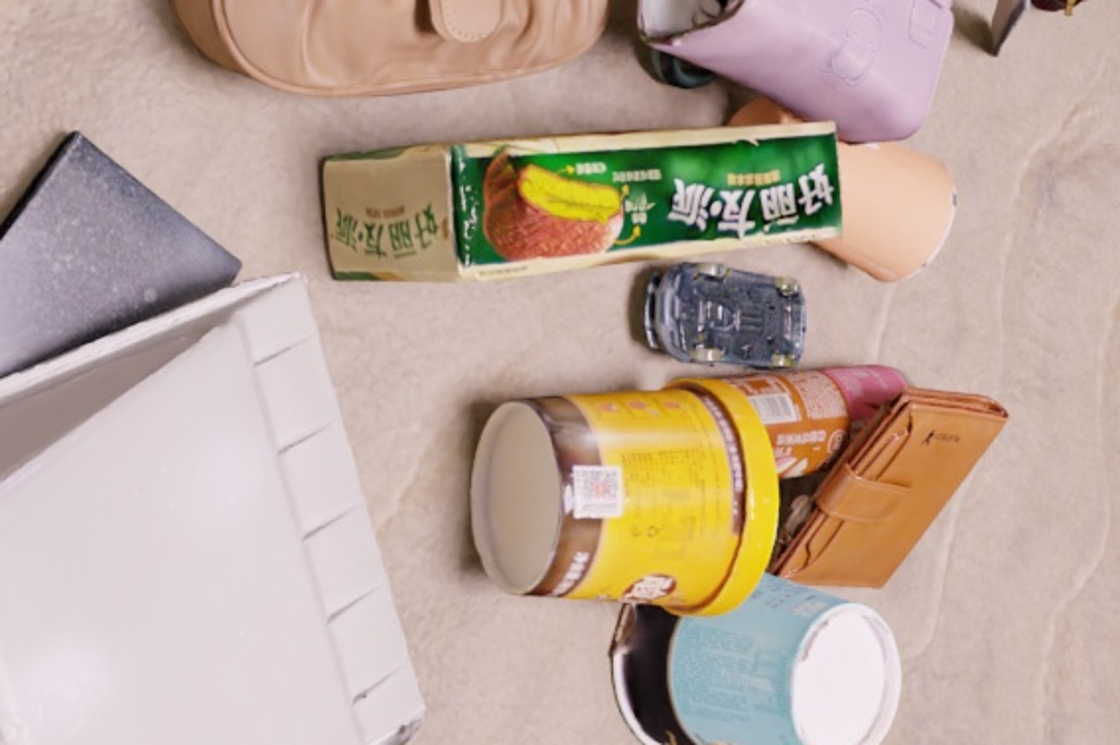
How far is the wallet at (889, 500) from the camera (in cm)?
100.2
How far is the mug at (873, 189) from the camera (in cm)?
101.3
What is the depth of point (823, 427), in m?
0.97
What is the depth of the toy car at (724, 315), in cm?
98.5
